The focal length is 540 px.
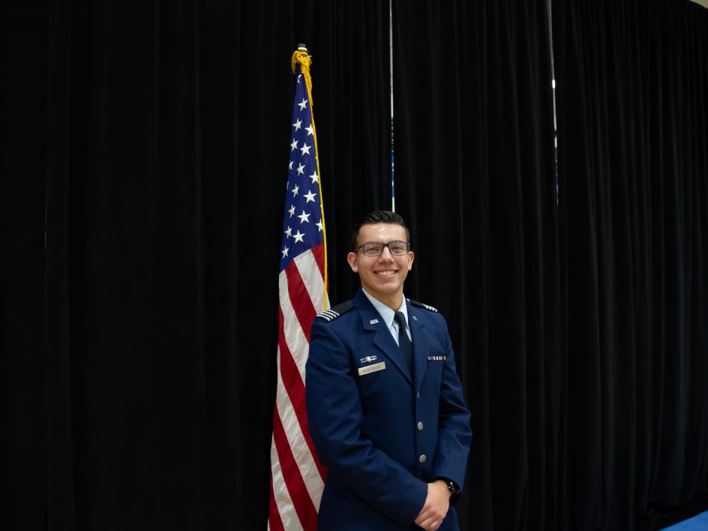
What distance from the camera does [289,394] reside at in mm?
2010

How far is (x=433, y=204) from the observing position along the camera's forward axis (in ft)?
8.43

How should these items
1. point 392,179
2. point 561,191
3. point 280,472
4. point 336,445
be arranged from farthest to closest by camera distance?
point 561,191
point 392,179
point 280,472
point 336,445

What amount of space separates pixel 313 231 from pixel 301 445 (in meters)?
0.80

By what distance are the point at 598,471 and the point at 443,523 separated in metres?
1.84

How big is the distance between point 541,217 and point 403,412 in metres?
1.79

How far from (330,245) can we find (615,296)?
2.02 meters

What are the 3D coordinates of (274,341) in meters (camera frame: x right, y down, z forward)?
(-0.32, 0.30, 2.15)

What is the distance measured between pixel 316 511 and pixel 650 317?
2.59 meters

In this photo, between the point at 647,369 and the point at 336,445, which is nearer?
the point at 336,445

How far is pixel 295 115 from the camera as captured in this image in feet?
7.02

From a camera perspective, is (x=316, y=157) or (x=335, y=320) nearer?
(x=335, y=320)

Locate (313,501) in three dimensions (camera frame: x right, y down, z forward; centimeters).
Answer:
(-15, 88, 200)

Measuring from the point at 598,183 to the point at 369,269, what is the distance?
2.22 metres

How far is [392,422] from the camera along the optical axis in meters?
1.55

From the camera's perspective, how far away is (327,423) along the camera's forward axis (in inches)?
57.2

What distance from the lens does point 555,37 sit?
3.15m

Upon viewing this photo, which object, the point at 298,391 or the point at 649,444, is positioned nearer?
the point at 298,391

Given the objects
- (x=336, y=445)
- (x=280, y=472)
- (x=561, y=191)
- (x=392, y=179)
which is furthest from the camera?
(x=561, y=191)

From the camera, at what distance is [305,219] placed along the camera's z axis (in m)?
2.07

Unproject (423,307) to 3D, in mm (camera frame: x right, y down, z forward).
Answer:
(239, 147, 1870)

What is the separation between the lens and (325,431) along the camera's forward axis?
145 cm

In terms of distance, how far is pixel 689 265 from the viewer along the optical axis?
12.5 feet
